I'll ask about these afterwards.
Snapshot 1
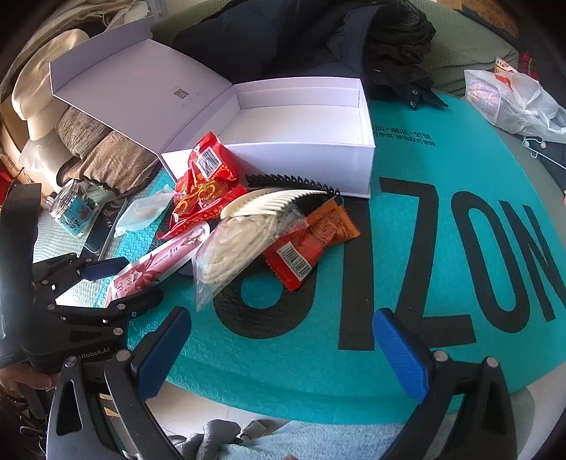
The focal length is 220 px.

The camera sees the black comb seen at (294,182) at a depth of 196mm.
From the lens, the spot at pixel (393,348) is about 80mm away.
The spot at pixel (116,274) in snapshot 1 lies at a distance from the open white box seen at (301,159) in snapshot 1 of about 218mm.
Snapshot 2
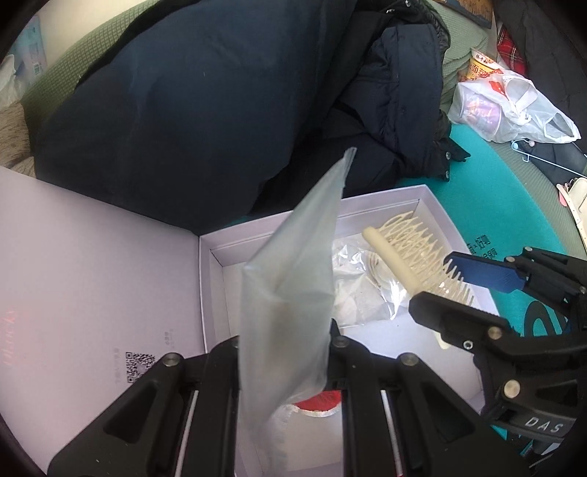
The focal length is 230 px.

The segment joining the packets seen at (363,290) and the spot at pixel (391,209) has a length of 83mm.
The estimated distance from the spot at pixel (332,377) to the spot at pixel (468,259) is 107mm.
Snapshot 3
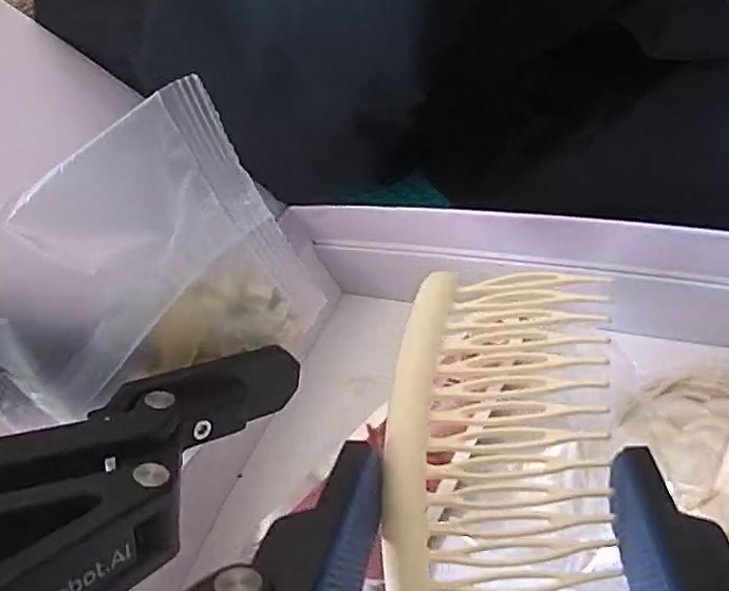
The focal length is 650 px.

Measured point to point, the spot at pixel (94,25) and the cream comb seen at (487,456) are 239mm apart.
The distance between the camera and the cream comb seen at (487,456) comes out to 123mm.
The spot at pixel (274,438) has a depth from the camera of 272mm.
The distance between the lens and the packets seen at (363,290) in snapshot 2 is 199mm.
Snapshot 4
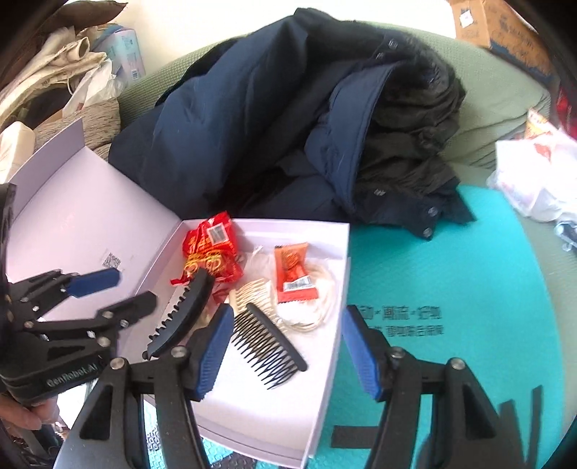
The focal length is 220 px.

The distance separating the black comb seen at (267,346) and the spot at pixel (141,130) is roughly 303mm.
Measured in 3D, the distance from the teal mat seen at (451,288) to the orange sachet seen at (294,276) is 190mm.
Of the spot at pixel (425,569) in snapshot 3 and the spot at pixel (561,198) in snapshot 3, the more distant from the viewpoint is the spot at pixel (561,198) in snapshot 3.
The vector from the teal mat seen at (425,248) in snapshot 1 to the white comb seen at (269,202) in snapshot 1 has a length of 141mm.
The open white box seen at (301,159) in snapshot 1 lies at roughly 180mm from the camera.
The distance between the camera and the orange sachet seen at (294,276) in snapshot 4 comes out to 219mm.
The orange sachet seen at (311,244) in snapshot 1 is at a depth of 165mm.
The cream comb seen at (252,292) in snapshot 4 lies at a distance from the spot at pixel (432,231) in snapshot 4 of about 253mm.
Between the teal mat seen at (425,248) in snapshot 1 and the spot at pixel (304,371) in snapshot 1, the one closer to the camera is the spot at pixel (304,371) in snapshot 1.
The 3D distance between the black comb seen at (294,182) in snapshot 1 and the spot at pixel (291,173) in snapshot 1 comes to 9mm.
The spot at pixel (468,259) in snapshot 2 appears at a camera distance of 105mm.
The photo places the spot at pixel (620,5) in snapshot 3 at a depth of 201mm.
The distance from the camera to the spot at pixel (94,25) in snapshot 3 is 246mm.
